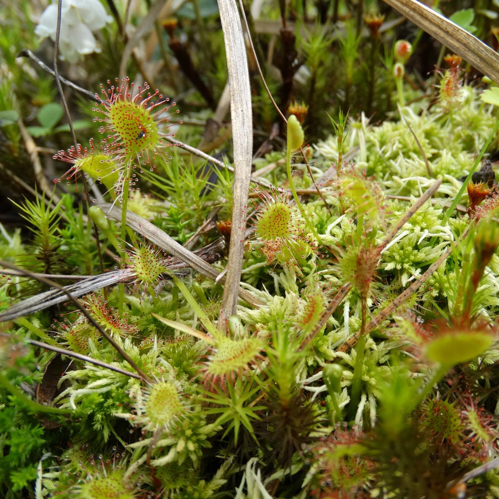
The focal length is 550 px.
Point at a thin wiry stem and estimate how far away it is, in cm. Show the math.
Location: (81, 357)
Endpoints: (4, 333), (141, 378)
Apparent size = sqrt((141 - 4)^2 + (378 - 333)^2) = 144 px
True size: about 1.9 cm
Distance = focal length * true size / apparent size = 550 * 1.9 / 144 = 7.3 cm
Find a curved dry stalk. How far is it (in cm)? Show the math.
Location: (171, 245)
Endpoints: (98, 202), (261, 303)
Apparent size = sqrt((261 - 98)^2 + (303 - 202)^2) = 192 px
True size: about 3.1 cm
Distance = focal length * true size / apparent size = 550 * 3.1 / 192 = 8.9 cm
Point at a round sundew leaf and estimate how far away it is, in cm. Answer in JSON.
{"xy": [458, 346], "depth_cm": 5.6}
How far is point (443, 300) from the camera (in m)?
0.086
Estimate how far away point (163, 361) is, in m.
0.080
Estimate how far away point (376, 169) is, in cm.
10.8
